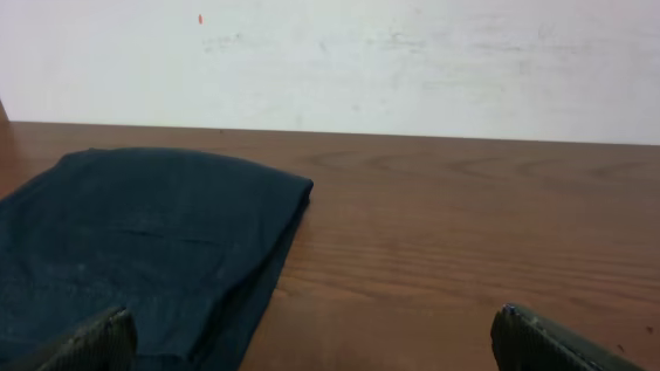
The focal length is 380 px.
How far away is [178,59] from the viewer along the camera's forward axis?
1.800ft

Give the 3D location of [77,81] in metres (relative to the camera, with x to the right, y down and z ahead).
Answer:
(-0.390, -0.161, 0.571)

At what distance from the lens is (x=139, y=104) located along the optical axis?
0.587m

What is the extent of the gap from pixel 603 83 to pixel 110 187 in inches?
25.90

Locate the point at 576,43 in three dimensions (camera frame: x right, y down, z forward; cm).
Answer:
(34.0, -19.6, 53.4)

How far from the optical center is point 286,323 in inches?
11.42

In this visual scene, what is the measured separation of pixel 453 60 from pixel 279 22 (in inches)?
9.87

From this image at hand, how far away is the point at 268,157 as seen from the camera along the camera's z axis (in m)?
0.527

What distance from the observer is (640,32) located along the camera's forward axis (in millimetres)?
527

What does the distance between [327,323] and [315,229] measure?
4.62 inches

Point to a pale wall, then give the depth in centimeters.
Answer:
(325, 49), 54.0 centimeters

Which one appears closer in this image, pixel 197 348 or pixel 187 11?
pixel 197 348

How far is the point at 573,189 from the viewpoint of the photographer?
487mm

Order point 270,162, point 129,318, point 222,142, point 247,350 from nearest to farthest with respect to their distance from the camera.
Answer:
point 129,318, point 247,350, point 270,162, point 222,142

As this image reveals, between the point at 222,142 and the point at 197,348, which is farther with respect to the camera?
the point at 222,142

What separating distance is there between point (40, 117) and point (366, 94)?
1.746ft

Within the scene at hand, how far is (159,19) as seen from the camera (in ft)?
1.711

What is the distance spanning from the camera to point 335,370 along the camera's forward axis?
0.849ft
